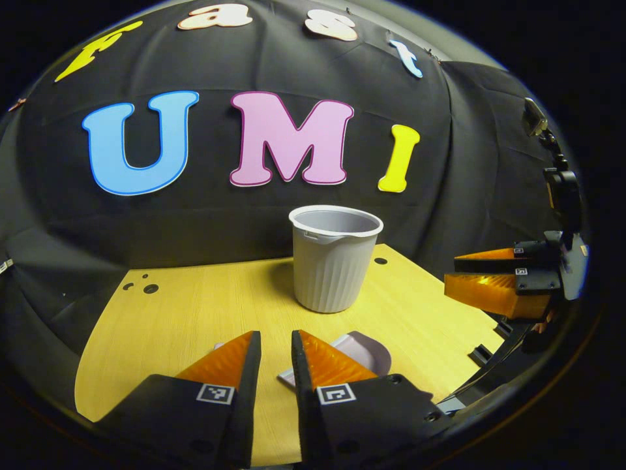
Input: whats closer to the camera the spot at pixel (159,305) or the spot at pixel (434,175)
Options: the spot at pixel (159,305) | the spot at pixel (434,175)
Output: the spot at pixel (159,305)
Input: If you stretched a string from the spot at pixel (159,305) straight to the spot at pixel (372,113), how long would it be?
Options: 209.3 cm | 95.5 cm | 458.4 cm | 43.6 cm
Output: 95.5 cm
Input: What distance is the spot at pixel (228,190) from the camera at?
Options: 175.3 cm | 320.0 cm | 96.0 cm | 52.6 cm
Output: 52.6 cm
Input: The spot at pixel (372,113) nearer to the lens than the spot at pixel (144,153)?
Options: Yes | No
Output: No
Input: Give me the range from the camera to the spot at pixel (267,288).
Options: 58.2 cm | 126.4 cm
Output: 58.2 cm
